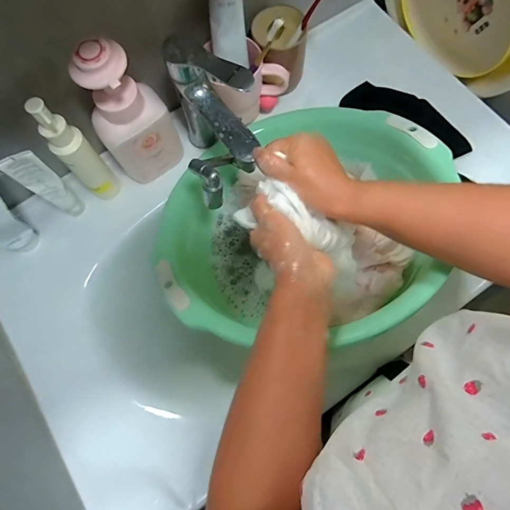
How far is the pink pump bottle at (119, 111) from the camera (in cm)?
44.7
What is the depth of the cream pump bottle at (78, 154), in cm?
45.6
